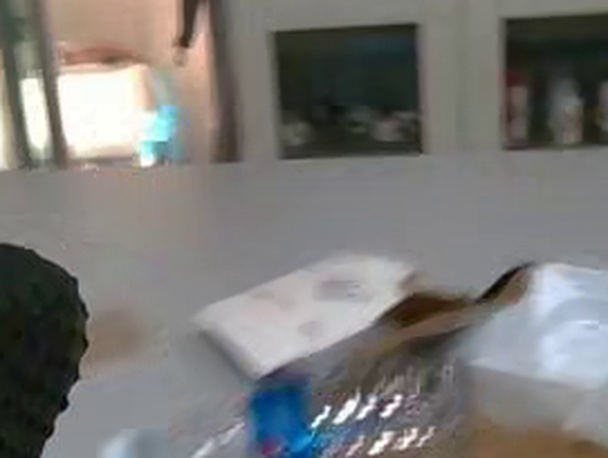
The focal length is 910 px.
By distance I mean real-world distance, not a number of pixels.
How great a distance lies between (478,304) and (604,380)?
0.234ft

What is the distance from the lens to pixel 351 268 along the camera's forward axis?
0.531m

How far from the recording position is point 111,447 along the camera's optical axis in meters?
0.385

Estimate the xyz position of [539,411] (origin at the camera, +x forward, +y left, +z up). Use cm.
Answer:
(36.0, -9.2, -7.2)

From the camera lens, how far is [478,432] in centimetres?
35.9

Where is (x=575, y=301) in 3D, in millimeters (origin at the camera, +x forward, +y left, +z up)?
(410, -122, -33)

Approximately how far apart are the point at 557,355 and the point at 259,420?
12.8 centimetres

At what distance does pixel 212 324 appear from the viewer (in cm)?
47.8

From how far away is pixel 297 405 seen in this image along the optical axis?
0.362 meters

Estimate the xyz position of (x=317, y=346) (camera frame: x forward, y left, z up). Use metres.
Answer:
(0.441, -0.006, -0.056)

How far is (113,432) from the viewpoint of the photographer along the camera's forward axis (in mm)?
405

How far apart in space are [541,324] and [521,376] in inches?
1.45

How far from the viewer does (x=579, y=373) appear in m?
0.370

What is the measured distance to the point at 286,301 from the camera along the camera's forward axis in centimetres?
49.5

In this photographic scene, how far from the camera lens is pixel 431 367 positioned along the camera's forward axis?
387 mm
